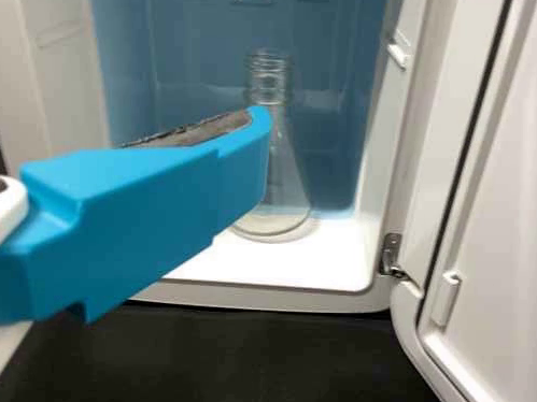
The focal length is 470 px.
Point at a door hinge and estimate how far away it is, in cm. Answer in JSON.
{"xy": [390, 267], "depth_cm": 30.1}
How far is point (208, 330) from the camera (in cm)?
32.9
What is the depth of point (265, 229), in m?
0.376
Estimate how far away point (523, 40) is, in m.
0.198
